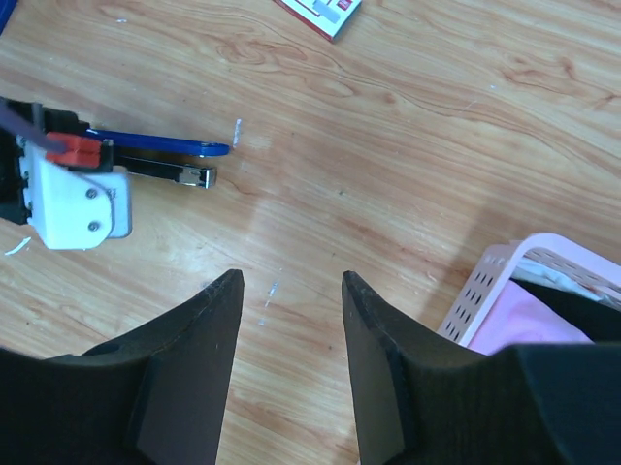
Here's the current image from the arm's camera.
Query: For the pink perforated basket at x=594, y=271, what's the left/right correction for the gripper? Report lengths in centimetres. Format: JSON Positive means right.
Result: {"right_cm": 17.8}
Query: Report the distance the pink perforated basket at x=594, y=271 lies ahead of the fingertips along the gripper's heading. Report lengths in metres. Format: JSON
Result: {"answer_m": 0.044}
